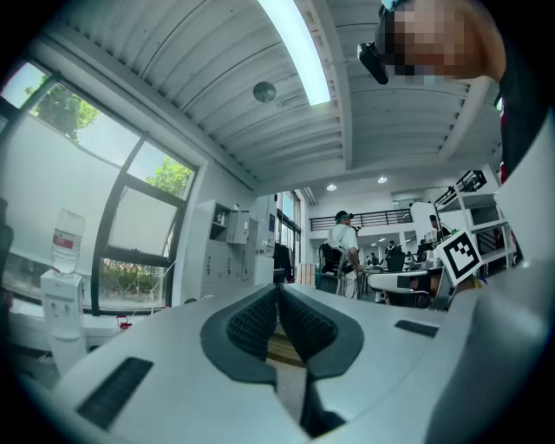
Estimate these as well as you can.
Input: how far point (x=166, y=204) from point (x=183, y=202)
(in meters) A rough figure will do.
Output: 0.3 m
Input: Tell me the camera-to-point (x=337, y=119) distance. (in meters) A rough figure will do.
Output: 1.5 m
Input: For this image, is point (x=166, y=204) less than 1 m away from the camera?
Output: nope
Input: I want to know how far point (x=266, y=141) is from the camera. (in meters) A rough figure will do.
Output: 2.0 m
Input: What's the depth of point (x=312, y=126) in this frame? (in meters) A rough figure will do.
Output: 1.7 m
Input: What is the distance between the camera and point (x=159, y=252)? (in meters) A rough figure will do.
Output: 1.4 m
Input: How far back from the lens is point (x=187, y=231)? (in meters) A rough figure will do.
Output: 1.6 m
